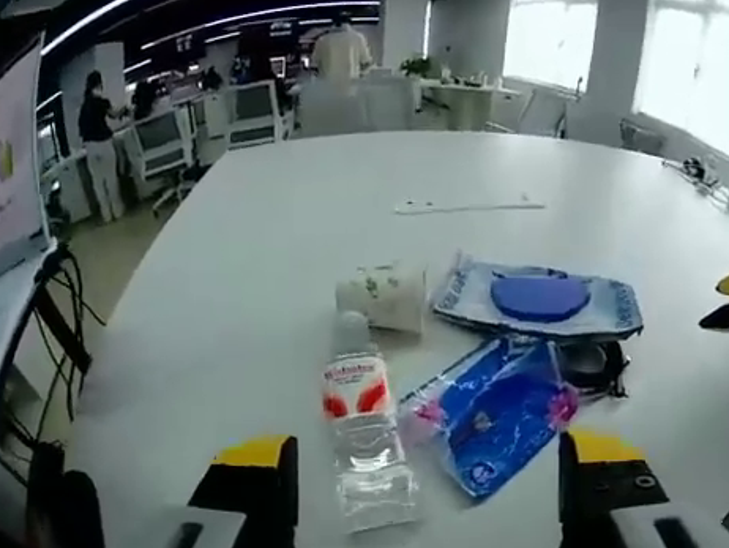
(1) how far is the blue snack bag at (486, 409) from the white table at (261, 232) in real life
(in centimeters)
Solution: 42 cm or so.
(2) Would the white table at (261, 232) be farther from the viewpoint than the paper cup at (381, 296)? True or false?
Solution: True
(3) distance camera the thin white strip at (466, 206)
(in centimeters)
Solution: That's 55 cm.
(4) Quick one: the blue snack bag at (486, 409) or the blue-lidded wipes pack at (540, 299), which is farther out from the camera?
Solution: The blue-lidded wipes pack lies farther out.
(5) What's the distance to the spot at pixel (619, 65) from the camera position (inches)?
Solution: It's 72 in away.
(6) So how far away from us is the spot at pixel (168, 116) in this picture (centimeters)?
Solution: I'd say 209 cm.
